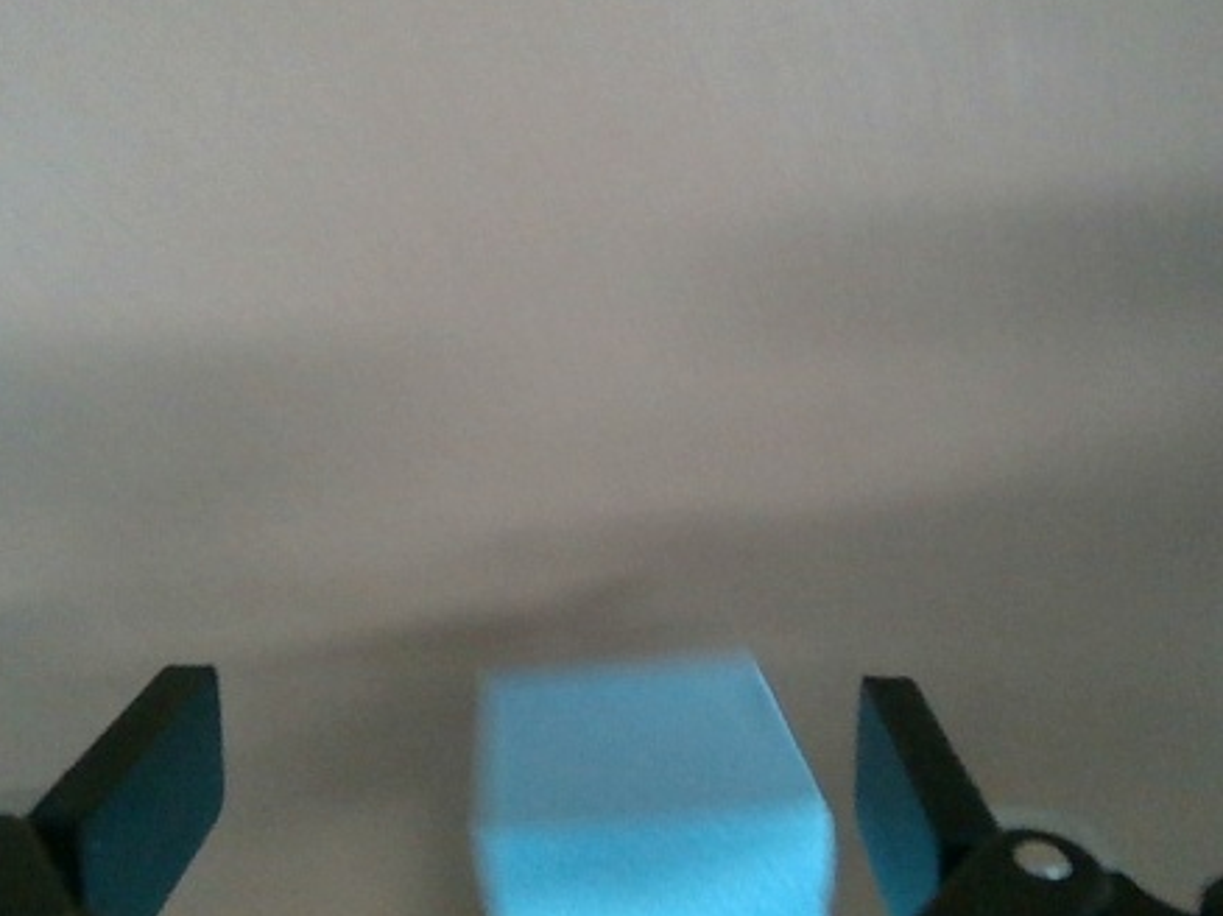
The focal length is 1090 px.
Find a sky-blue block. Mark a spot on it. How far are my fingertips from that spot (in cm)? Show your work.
Where the fingertips would meet: at (541, 739), depth ≈ 16.4 cm
Sky-blue block: at (651, 825), depth ≈ 17.4 cm
Ahead = object depth - fingertip depth = 17.4 - 16.4 = 1.0 cm
Right of the fingertips ≈ 1.7 cm
Down from the fingertips ≈ 1.8 cm
Total distance = √(ahead² + right² + down²) = √(1.0² + 1.7² + 1.8²) = 2.7 cm
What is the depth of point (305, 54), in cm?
21.6
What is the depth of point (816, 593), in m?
0.232
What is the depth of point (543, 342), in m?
0.223
